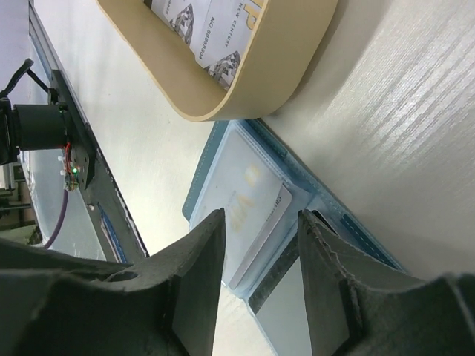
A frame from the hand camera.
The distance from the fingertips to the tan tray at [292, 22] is 3.2in.
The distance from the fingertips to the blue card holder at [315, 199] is 1.0in.
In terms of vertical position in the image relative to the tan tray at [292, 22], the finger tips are further down.
